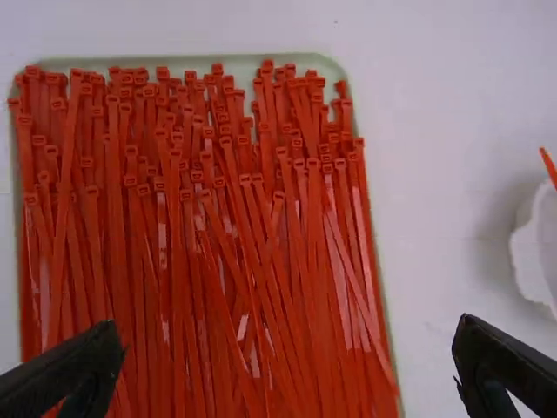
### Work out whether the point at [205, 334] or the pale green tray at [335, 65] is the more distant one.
pale green tray at [335, 65]

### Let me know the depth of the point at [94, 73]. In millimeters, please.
256

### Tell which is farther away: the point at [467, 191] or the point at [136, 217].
point at [467, 191]

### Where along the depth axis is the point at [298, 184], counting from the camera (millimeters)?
270

